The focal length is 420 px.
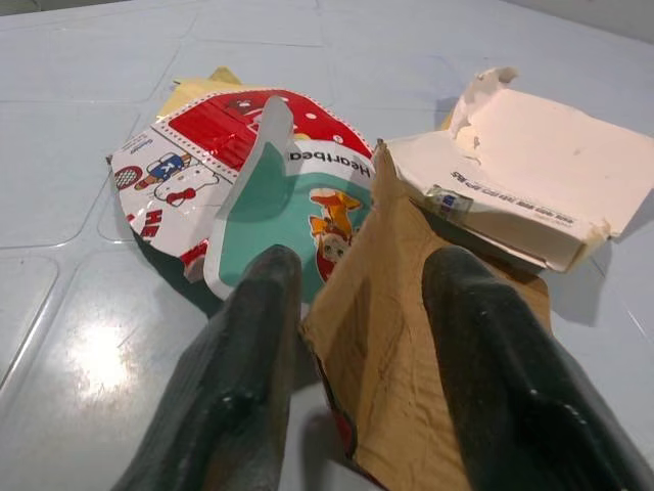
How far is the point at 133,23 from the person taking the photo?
32.0cm

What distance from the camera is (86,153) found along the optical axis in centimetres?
19.7

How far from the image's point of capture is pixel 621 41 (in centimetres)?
50.3

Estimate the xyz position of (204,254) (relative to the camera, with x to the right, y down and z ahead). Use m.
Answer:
(-0.037, 0.004, 0.128)

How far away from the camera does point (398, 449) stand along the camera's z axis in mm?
117

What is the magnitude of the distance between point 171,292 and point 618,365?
0.556ft

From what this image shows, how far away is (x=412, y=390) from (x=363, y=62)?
0.275 m

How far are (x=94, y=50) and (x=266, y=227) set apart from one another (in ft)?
0.740

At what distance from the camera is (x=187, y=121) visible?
196 millimetres

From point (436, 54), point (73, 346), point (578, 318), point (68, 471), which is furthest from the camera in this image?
point (436, 54)

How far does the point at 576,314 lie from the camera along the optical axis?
173 mm

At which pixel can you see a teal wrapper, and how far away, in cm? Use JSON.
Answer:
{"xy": [296, 209], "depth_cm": 15.1}

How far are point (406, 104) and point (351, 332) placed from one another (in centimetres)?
21.5

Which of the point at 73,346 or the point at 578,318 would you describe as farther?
the point at 578,318

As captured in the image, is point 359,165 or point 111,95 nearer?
point 359,165

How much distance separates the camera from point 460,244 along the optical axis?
18.4 centimetres

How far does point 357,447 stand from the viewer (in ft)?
0.380

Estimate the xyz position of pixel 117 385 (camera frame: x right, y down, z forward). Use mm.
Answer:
(-62, 43, 123)
